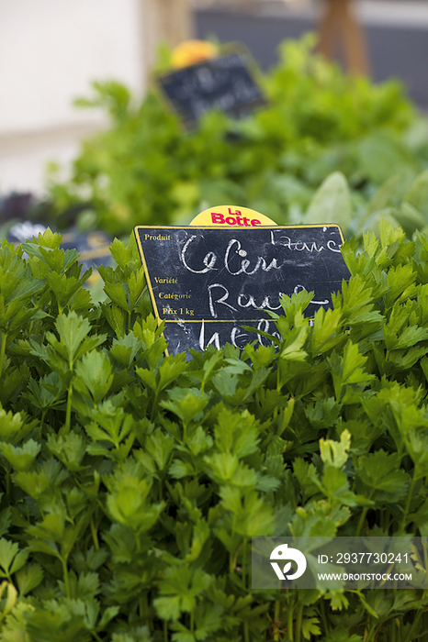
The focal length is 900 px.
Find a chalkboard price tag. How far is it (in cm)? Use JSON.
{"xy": [236, 278], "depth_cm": 86.4}
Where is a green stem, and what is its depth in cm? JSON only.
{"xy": [408, 503], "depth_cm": 74.9}
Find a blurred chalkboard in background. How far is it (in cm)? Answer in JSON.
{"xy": [213, 88], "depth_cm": 182.5}
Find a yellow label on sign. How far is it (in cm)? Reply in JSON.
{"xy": [231, 217], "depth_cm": 92.9}
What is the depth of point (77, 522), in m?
0.726
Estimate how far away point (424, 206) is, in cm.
115.2
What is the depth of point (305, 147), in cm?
170.3
